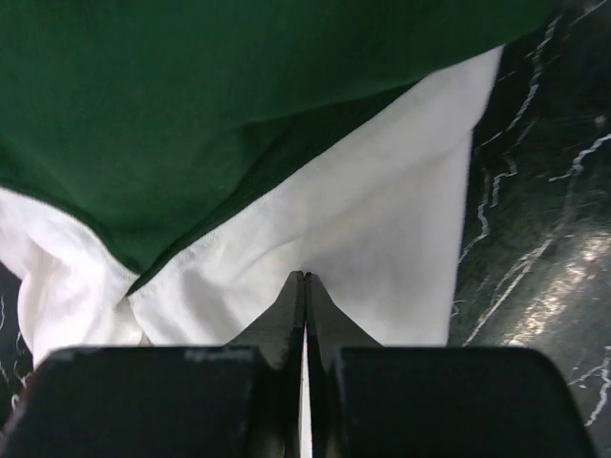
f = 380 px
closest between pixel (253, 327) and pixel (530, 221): Pixel (253, 327)
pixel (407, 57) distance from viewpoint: 0.096 metres
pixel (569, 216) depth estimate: 0.118 metres
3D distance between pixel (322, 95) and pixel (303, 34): 0.016 metres
